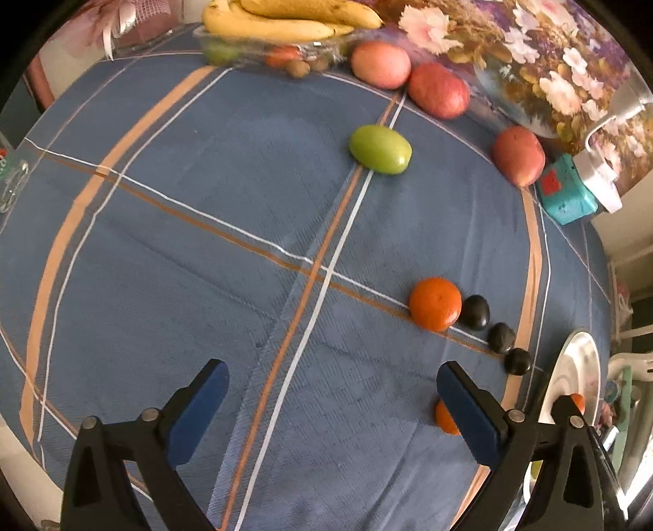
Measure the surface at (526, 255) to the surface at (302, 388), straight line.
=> 253 mm
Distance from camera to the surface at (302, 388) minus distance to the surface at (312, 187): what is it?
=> -31 mm
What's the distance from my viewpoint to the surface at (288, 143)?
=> 179 mm
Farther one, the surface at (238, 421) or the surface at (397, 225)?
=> the surface at (397, 225)
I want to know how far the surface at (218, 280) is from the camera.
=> 146 mm
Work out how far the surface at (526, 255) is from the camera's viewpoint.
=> 207 mm
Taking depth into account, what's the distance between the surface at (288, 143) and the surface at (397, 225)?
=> 110 mm
